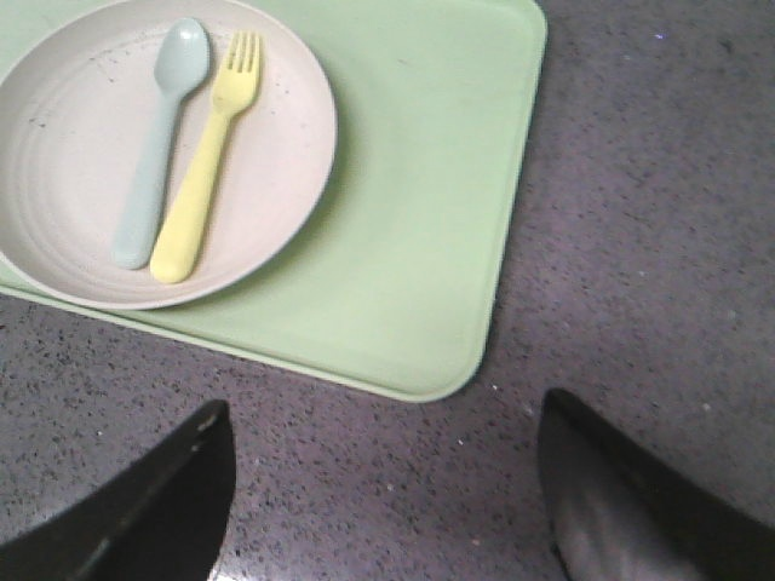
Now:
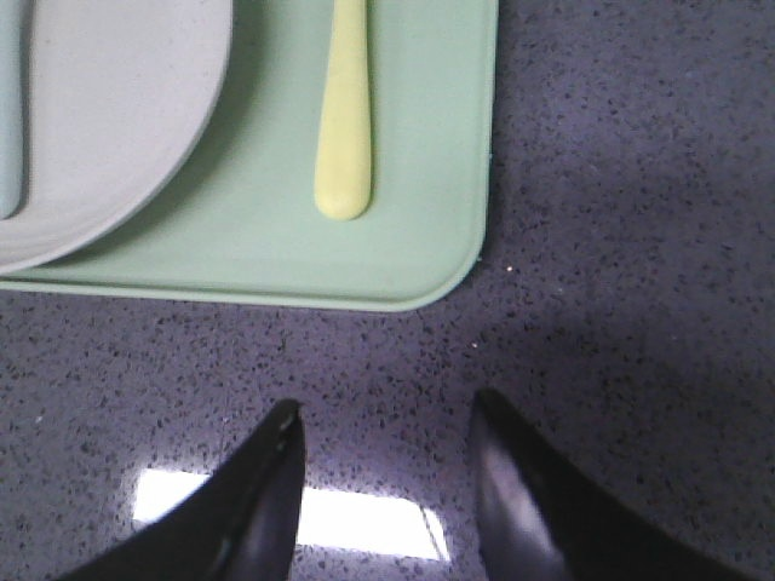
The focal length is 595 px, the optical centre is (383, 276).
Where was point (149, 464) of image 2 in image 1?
hidden
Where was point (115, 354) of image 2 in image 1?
[177, 390]
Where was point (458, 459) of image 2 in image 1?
[432, 527]
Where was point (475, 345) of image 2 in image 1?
[460, 442]
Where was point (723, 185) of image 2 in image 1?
[656, 357]
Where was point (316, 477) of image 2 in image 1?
[317, 526]
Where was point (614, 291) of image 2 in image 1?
hidden
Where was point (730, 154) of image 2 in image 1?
[664, 336]
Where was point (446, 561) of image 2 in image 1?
out of view
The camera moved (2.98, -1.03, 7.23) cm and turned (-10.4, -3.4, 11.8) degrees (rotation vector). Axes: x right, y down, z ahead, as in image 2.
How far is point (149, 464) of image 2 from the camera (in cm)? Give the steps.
Same point in image 1: hidden, so can't triangulate
Depth by eye: about 23.1 cm
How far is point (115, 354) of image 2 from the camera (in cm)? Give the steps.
Same point in image 1: (177, 390)
Lens distortion: small
Without the rotation = (177, 390) rotated by (10.4, 3.4, -11.8) degrees = (235, 315)
Shift in x = 235 - 115 = 120 px
Pixels from centre = 235 - 383 = -148 px
Depth = (focal length * move right - pixels from centre * move ahead) / shift = (595 * 2.98 - (-148) * 7.23) / 120 = (1773.1 - (-1070.04)) / 120 = 2843.14 / 120 = 23.7 cm
